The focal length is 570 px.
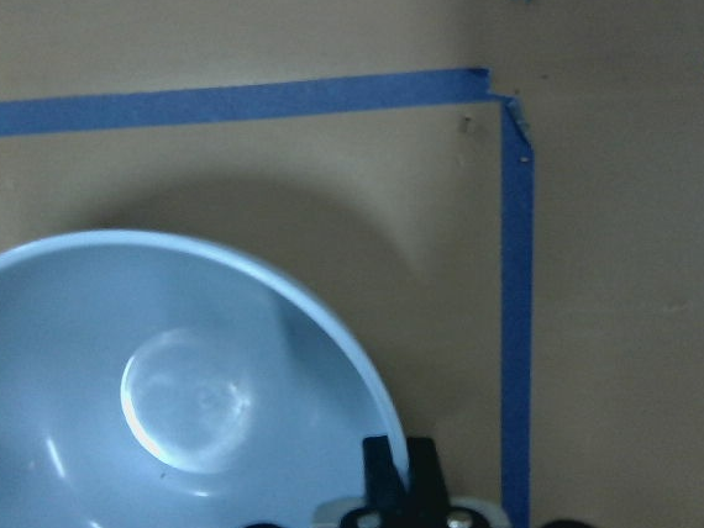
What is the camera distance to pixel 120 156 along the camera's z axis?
0.175m

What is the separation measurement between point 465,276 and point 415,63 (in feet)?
0.220

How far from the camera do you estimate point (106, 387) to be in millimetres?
191

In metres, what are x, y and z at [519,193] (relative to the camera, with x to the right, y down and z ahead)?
(0.052, -0.022, 0.175)

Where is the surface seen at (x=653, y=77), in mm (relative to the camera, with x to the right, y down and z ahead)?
(89, -55, 166)

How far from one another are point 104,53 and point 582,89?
0.462ft

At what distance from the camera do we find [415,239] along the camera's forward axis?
0.589ft

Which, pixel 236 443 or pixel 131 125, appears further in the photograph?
pixel 236 443

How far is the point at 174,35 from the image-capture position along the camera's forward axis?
0.166 metres

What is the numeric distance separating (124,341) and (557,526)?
0.455 ft

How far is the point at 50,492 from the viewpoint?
0.187 metres

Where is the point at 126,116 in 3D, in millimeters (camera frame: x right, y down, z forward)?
(-68, -44, 172)

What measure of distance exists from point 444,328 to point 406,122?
0.220 ft

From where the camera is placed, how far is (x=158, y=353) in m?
0.188

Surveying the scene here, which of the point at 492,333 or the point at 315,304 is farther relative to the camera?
the point at 492,333

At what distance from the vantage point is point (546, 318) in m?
0.185

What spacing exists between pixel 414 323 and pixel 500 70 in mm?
82

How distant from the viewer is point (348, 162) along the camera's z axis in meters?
0.174

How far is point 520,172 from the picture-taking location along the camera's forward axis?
0.173 metres

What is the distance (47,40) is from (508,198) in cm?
14.4

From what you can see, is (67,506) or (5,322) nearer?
(5,322)
